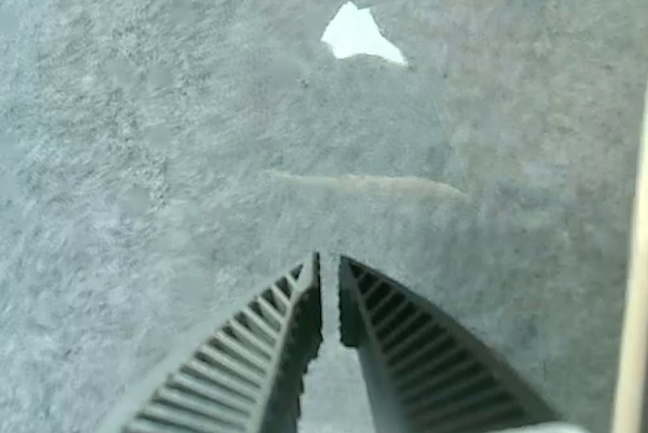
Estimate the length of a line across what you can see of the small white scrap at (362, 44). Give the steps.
Actual size ≈ 1.5 cm
Edge pixels: (343, 58), (381, 31)
Apparent size = √((381 - 343)² + (58 - 31)²) = 47 px
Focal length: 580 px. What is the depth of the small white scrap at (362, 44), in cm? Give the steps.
Distance from the camera = focal length × actual size / apparent size = 580 × 1.5 / 47 = 18.5 cm
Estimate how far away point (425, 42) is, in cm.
18.6
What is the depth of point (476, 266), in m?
0.164
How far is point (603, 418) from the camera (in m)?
0.147
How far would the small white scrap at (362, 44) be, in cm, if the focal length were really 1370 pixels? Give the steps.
Distance from the camera = focal length × actual size / apparent size = 1370 × 1.5 / 47 = 43.7 cm
